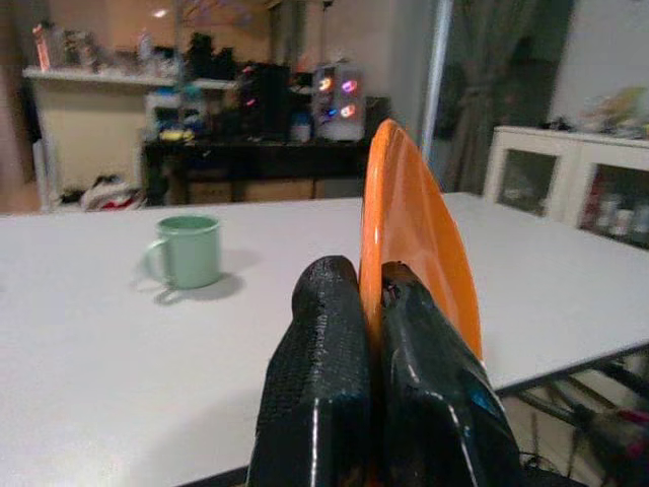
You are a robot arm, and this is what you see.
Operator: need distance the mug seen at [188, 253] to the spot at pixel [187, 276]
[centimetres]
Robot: about 3.2 cm
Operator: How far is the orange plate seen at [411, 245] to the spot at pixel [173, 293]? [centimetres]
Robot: about 40.7 cm
